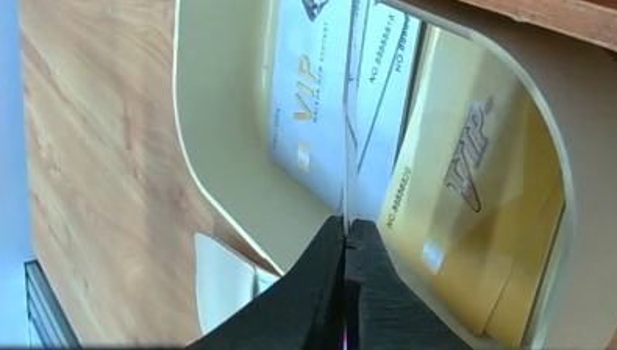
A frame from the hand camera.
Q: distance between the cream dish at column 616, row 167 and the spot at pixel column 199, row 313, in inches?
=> 11 in.
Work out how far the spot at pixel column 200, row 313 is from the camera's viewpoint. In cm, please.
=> 38 cm.
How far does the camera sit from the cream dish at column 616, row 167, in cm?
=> 13 cm.
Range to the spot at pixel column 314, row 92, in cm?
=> 25 cm.
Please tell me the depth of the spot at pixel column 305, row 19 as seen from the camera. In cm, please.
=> 25 cm.
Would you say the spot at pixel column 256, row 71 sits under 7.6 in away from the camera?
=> Nope.
